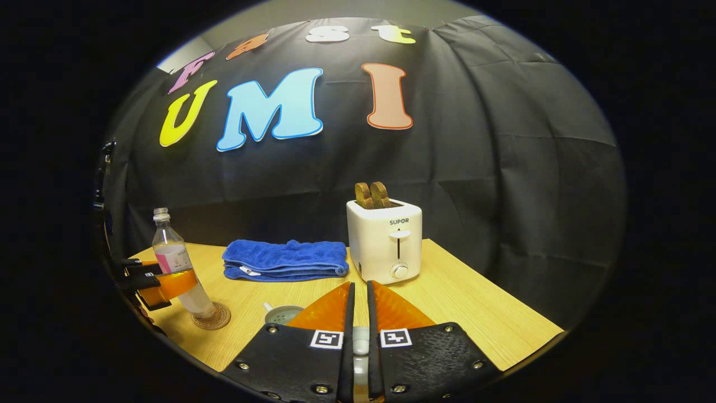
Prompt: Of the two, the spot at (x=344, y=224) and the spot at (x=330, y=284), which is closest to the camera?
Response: The spot at (x=330, y=284).

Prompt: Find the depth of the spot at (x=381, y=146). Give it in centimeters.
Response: The spot at (x=381, y=146) sits about 51.1 centimetres away.

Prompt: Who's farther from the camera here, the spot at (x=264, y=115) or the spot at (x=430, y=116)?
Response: Farther: the spot at (x=430, y=116)

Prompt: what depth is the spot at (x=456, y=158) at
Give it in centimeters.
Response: Around 50.6 centimetres.

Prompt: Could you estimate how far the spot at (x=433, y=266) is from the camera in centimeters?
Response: 36.5 centimetres, roughly.

